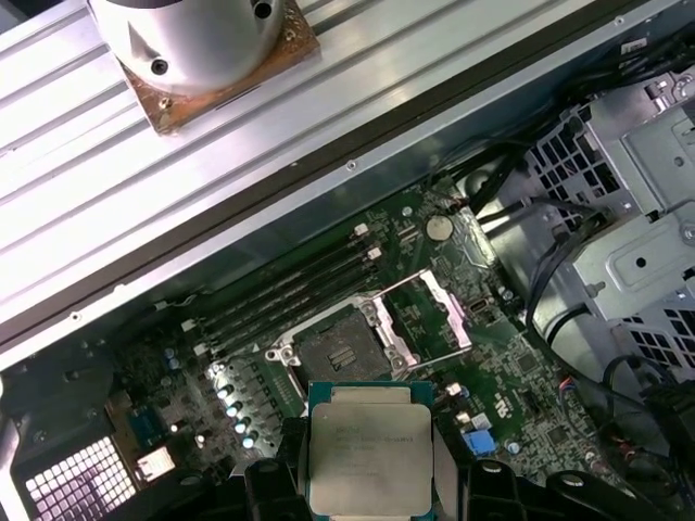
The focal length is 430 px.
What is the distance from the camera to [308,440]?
0.492ft

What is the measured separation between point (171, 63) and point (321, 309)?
221 millimetres

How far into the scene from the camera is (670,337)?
290 millimetres

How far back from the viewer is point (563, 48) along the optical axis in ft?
0.62

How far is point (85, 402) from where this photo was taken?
259 mm

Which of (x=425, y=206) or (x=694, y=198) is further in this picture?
(x=425, y=206)

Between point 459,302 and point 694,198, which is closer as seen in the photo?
point 694,198

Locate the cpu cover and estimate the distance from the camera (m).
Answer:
(454,314), 0.281 m

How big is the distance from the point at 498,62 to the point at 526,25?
21.3 centimetres

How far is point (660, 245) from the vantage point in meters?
0.25

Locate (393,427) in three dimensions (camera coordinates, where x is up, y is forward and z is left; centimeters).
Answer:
(-5.7, 15.1, -1.7)

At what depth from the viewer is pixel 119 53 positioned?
1.086ft

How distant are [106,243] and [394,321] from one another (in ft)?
0.80

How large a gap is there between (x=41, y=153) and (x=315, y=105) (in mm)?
235

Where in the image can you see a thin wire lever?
(446, 356)

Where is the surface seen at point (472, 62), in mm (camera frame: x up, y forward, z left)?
(167, 352, -105)

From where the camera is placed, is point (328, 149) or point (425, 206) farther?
point (425, 206)

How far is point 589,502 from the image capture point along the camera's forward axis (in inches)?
3.85

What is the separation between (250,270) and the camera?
13.09 inches
